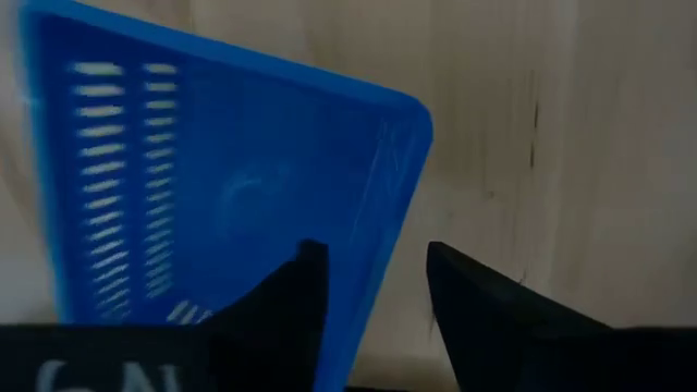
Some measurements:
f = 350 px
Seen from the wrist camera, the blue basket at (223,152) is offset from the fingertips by 71 mm left.
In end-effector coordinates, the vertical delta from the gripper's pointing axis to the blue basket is 19 mm up.
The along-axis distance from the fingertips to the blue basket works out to 68 mm.
